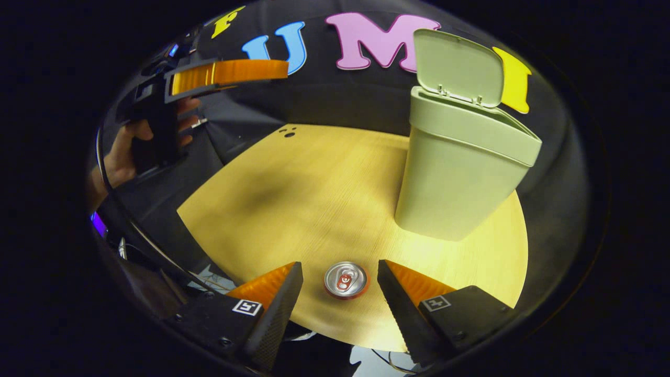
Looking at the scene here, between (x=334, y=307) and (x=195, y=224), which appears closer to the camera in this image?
(x=334, y=307)

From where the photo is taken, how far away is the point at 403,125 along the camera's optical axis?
1.730 ft

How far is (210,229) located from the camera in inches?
14.13

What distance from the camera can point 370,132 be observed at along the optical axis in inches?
24.15

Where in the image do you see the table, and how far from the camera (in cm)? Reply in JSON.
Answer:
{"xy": [314, 193], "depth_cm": 41.8}

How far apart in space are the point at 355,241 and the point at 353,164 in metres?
0.267

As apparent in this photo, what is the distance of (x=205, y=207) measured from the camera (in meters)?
0.419

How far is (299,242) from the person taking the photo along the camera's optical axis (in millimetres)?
323

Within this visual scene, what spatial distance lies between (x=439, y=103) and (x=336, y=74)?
474mm

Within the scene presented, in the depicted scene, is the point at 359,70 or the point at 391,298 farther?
the point at 359,70

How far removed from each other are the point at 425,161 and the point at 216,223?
0.493 meters

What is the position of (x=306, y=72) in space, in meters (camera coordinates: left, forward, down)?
(0.105, 0.454, -0.498)

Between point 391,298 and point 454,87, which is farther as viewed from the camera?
point 454,87

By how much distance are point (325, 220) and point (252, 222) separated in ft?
0.588

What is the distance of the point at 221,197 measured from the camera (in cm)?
44.4

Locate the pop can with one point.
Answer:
[345, 280]

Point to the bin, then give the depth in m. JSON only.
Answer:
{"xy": [455, 173], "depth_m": 0.169}

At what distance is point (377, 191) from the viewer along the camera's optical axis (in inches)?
16.00

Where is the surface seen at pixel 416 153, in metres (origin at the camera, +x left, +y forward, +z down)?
(-0.103, 0.192, -0.058)

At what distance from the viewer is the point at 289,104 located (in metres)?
0.626
